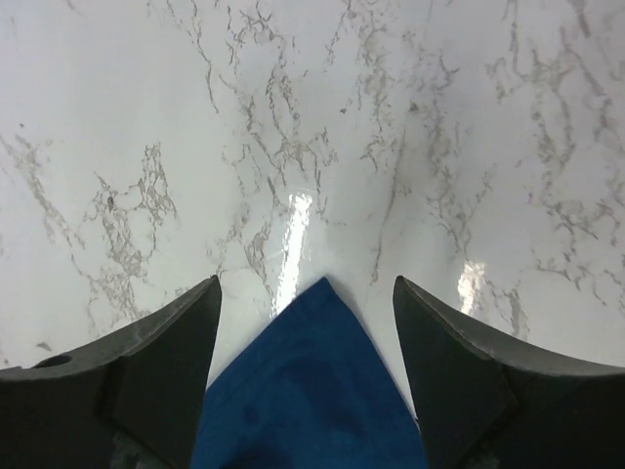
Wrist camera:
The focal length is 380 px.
What's the fingertip-to-target distance if the target is the blue cloth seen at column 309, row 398? Roughly is fine. Reply in plain English.
Something like 12 centimetres.
